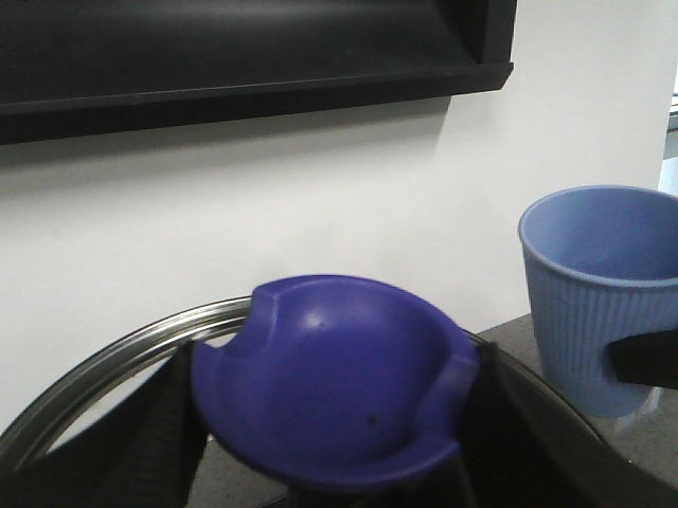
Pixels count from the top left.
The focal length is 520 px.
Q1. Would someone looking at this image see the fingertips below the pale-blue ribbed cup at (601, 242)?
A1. Yes.

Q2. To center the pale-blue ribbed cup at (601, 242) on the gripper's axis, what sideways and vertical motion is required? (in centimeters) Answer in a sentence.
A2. The gripper should go 14.5 centimeters right and 3.3 centimeters down.

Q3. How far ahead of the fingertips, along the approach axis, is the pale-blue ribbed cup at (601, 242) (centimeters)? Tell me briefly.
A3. Something like 16.6 centimeters.

